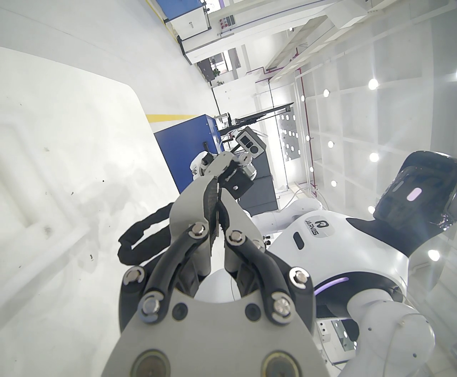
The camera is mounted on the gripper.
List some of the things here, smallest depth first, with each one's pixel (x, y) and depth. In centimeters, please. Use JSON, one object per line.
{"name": "blue metal cabinet", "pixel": [179, 144], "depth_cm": 93.6}
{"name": "blue metal cabinet", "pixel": [172, 9], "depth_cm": 334.9}

